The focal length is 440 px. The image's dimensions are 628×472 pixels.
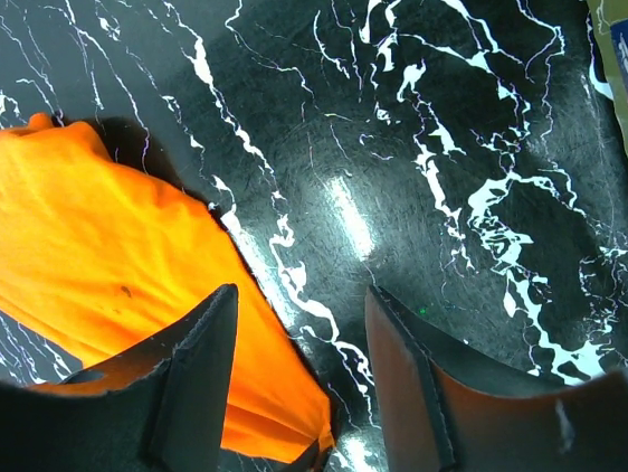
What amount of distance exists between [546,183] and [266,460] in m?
0.329

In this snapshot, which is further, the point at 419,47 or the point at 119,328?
the point at 119,328

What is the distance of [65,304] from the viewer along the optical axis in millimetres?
379

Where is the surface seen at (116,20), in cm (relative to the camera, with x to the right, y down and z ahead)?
(-13.7, -14.9, 29.8)

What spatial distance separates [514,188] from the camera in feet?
0.784

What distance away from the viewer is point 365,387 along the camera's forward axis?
32.4 cm

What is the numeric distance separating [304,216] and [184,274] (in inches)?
4.46

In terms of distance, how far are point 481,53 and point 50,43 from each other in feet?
1.011

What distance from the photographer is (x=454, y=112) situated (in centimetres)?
23.7

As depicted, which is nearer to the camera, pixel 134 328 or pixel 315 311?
pixel 315 311

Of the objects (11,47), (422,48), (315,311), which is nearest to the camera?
(422,48)

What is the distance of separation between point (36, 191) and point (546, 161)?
352 millimetres

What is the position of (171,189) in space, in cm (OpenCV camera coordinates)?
(-10.7, -3.5, 32.5)

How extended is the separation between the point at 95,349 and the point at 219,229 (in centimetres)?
18.2

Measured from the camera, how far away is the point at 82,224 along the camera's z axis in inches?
13.43

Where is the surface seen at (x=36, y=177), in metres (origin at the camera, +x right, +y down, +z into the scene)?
(-0.211, -0.045, 0.326)

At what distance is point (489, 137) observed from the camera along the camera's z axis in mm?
235

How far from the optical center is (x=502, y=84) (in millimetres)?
224

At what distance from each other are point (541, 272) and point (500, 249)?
1.00 inches

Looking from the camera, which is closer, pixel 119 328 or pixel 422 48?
pixel 422 48

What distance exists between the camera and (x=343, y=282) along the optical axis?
11.82 inches

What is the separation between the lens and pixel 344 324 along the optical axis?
0.312m

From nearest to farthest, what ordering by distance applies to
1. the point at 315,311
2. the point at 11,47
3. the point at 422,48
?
the point at 422,48 < the point at 315,311 < the point at 11,47
